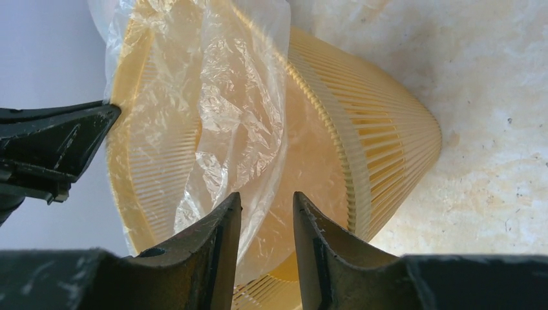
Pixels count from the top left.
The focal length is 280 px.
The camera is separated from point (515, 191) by three hundred ten millimetres.
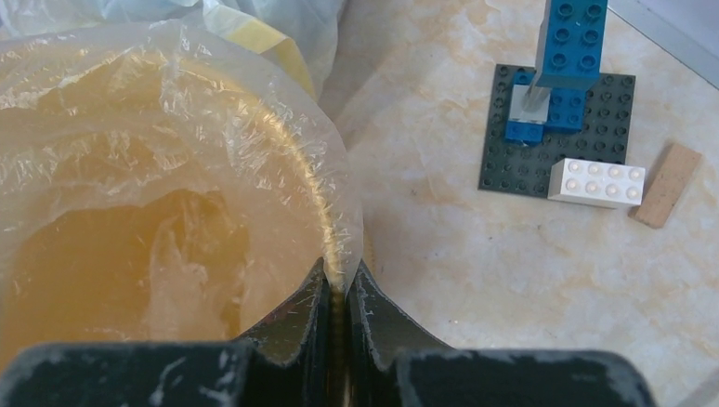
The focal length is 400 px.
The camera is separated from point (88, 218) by one hundred ninety millimetres.
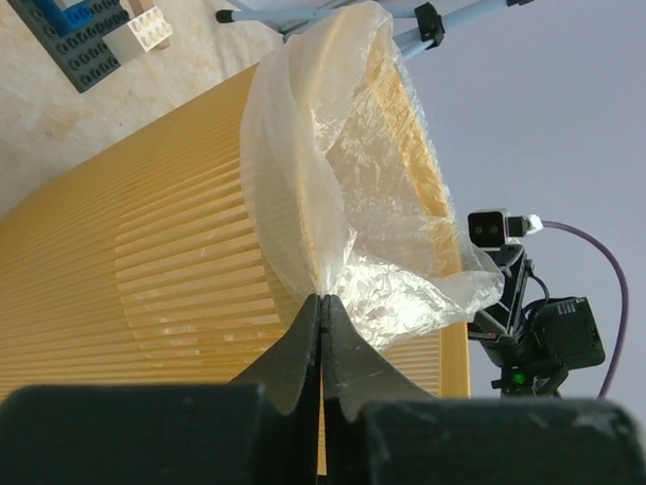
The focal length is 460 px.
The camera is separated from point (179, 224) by one hundred ninety-two millimetres.
